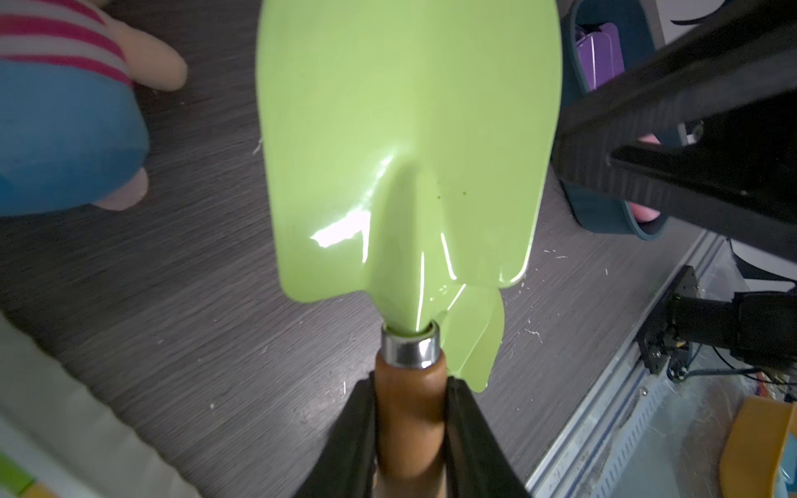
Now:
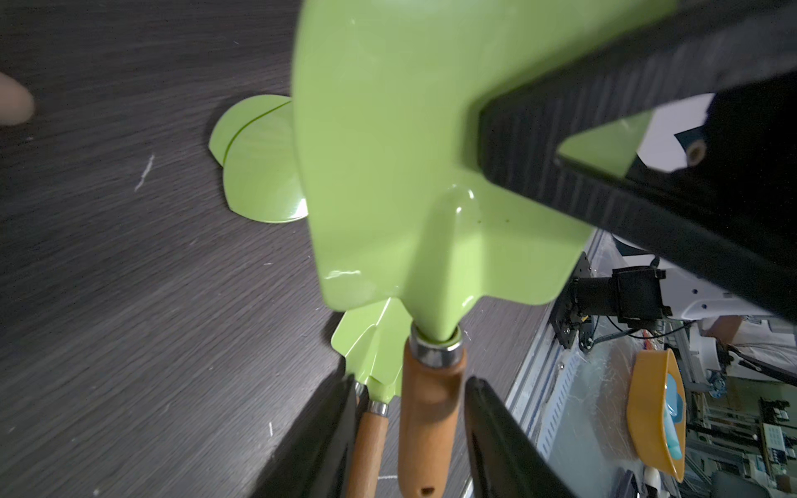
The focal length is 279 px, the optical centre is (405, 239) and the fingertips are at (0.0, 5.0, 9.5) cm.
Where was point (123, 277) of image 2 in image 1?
[241, 230]
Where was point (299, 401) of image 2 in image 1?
[370, 368]
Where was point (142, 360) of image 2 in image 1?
[249, 305]
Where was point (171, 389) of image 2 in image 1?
[269, 334]
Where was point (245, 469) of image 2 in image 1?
[321, 418]
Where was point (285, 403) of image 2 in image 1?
[358, 366]
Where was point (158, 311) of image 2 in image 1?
[263, 265]
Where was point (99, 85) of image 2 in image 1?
[232, 57]
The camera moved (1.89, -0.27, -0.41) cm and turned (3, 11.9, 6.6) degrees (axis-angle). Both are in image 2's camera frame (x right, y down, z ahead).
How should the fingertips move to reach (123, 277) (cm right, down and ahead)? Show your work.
Match in image 1: (241, 230)
Lens distortion: small
Without the rotation = (241, 230) rotated by (-3, -11.9, -6.6) degrees = (151, 270)
Disparity in x = 151 - 123 = 28 px
Pixels from centre = 151 - 405 = -254 px
Depth = (focal length × move right - pixels from centre × move ahead) / disparity = (279 × 1.89 - (-254) × (-0.41)) / 28 = (527.31 - 104.14) / 28 = 423.17 / 28 = 15.1 cm
Right of the camera = (x - centre x) × depth / focal length = (123 - 405) × 15.1 / 279 = -15.3 cm
Down from the camera = (y - centre y) × depth / focal length = (277 - 239) × 15.1 / 279 = 2.1 cm
From the fingertips = (right, down, depth) - fingertips = (-15.3, 2.1, 15.1) - (0.0, 5.0, 9.5) = (-15.3, -2.9, 5.6) cm
Between the fingers? no
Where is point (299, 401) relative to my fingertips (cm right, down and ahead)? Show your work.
Match in image 1: (370, 368)
Lens distortion: small
Without the rotation = (370, 368) rotated by (-3, -11.9, -6.6) degrees = (324, 399)
Disparity in x = 324 - 299 = 25 px
Pixels from centre = 324 - 405 = -81 px
Depth = (focal length × move right - pixels from centre × move ahead) / disparity = (279 × 1.89 - (-81) × (-0.41)) / 25 = (527.31 - 33.21) / 25 = 494.1 / 25 = 19.8 cm
Right of the camera ≈ -7.6 cm
Down from the camera ≈ 10.8 cm
From the fingertips = (right, down, depth) - fingertips = (-7.6, 10.8, 19.8) - (0.0, 5.0, 9.5) = (-7.6, 5.8, 10.3) cm
Between the fingers? no
